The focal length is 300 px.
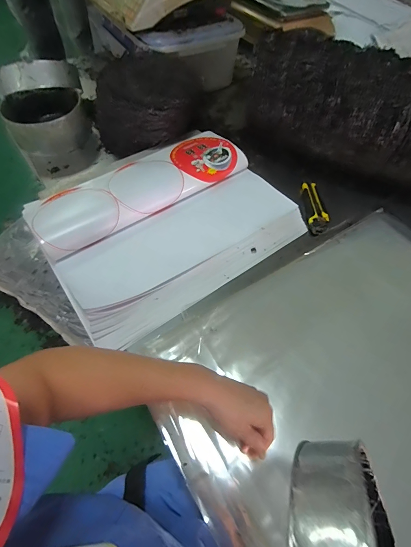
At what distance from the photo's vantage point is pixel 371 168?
60.8 centimetres

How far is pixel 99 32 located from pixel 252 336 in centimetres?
112.0

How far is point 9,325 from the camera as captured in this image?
115.5 centimetres

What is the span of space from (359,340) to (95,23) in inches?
47.07

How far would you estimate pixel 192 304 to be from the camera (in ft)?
1.623

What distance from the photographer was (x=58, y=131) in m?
0.654

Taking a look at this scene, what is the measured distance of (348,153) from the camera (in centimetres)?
60.6

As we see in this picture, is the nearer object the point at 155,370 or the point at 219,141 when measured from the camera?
the point at 155,370

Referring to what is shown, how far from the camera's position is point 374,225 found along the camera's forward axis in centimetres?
58.2

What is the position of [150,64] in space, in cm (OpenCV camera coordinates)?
(-12.2, -46.8, 66.2)

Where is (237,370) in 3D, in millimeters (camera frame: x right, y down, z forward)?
(46, 139, 424)

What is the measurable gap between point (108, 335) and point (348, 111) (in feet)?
1.905

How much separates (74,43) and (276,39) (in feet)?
2.656

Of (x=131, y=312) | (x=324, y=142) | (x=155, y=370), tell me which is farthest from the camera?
(x=324, y=142)

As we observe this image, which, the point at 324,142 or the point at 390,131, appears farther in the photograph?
the point at 324,142

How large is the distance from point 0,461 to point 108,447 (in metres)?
0.876

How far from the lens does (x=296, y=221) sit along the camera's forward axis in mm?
587

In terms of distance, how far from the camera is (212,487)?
35.8cm

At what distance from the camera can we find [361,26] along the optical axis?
1051 millimetres

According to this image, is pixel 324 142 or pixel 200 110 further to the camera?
pixel 200 110

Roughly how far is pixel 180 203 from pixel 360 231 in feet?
1.173

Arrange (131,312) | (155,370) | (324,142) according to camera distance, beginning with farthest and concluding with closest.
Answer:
(324,142) > (131,312) > (155,370)

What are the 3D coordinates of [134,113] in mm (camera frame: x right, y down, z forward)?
(-141, -318, 587)
